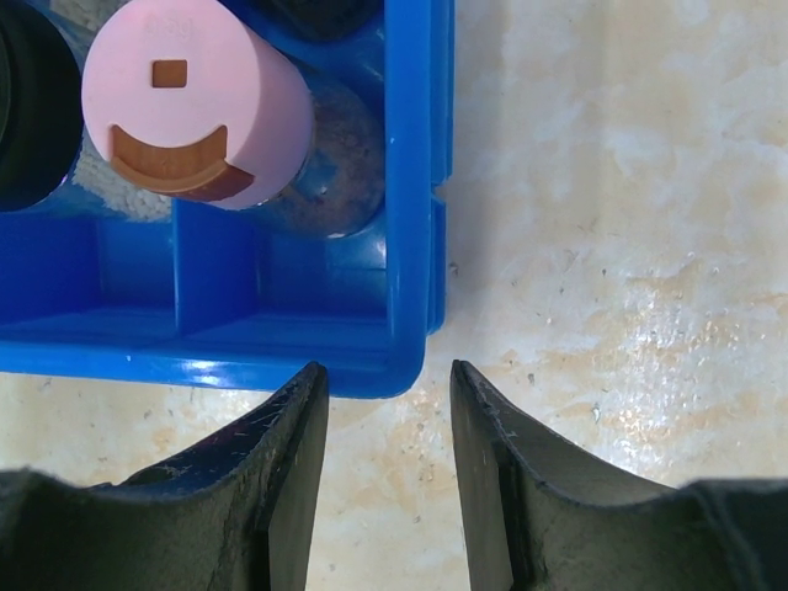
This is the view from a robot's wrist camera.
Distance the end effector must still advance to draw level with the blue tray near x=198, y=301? Roughly 4.5 cm
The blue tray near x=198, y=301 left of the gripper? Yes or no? Yes
